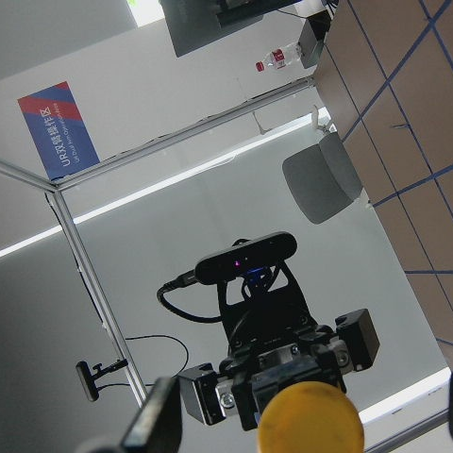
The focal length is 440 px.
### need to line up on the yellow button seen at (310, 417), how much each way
0.000 m to the left, 0.017 m down

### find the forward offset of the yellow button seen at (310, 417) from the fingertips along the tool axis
Approximately 0.007 m

